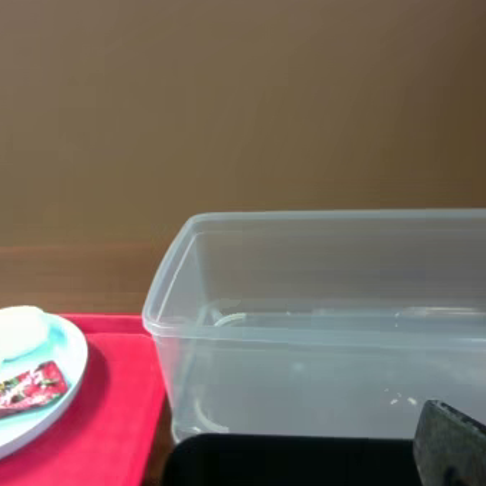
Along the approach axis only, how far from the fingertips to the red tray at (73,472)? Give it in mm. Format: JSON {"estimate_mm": 145}
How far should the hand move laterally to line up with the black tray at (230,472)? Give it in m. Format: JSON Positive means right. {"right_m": 0.022}
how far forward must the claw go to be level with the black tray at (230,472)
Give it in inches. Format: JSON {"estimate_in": 5.0}
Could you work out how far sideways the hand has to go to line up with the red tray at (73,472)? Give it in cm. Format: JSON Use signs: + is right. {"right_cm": -7.9}
